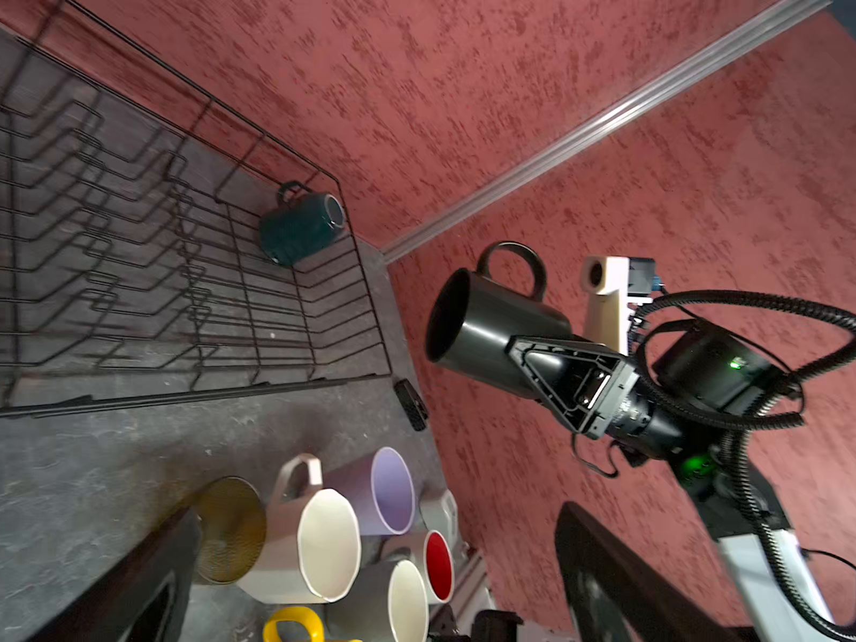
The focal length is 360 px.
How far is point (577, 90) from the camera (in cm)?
69.5
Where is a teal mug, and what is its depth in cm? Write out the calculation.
Pixel: (302, 228)
Opposite edges: (278, 264), (321, 193)
Apparent size = √((321 - 278)² + (264 - 193)²) = 83 px
Real size ≈ 12.2 cm
Distance from the camera = focal length · real size / apparent size = 360 · 12.2 / 83 = 52.9 cm
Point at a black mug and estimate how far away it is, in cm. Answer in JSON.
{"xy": [484, 328], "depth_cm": 27.3}
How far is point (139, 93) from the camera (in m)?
0.485
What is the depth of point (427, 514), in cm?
67.5
